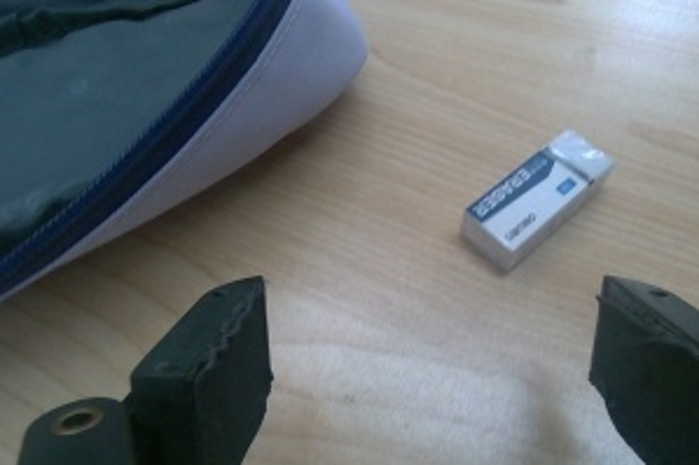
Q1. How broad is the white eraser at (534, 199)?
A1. About 2 cm

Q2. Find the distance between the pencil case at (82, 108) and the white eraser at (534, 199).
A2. About 14 cm

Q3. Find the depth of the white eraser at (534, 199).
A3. About 13 cm

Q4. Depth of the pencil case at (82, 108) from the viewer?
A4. About 16 cm

